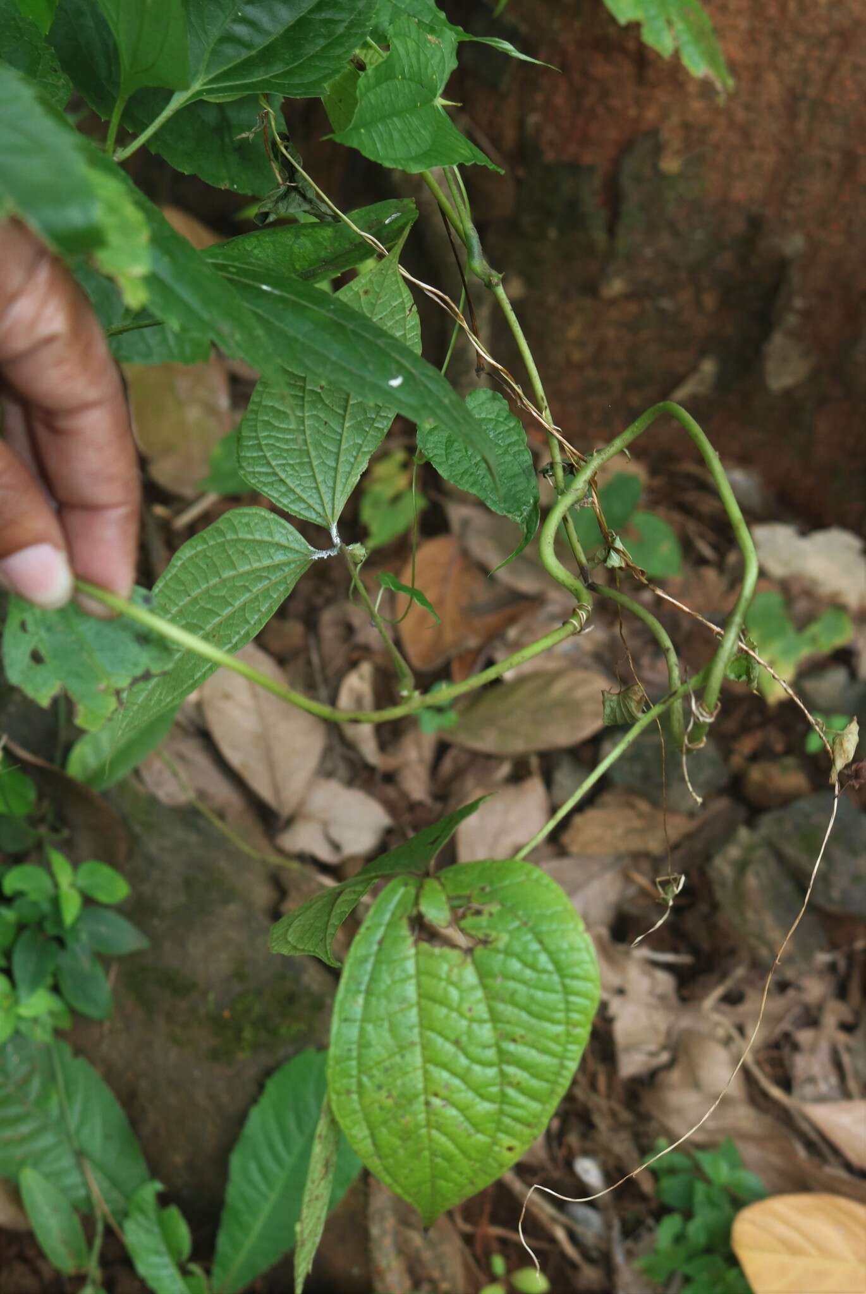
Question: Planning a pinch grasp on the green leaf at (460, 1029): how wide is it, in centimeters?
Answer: 6.9

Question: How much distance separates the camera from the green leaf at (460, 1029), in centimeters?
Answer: 38.7

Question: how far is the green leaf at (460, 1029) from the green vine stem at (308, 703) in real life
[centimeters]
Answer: 10.1

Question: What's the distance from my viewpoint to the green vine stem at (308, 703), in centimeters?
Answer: 38.8

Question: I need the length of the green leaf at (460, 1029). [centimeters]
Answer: 9.9

